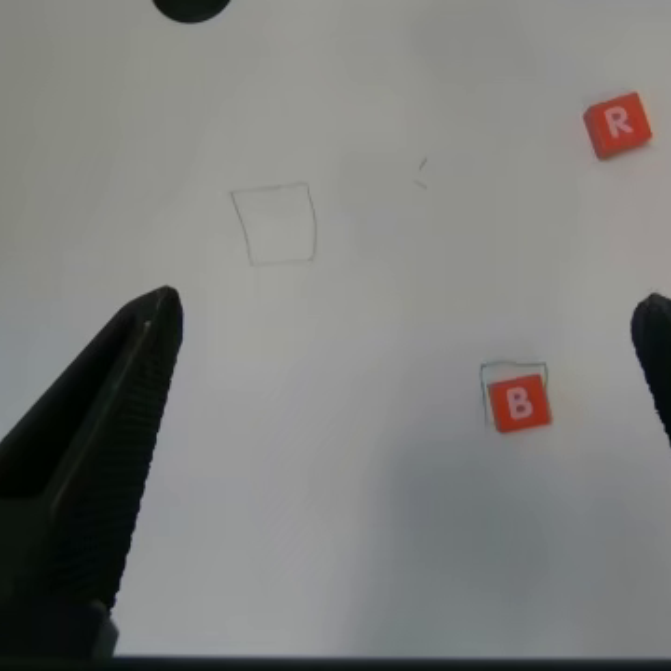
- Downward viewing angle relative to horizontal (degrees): 84
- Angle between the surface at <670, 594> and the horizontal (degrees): 0
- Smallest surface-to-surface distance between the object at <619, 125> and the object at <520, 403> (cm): 13.5
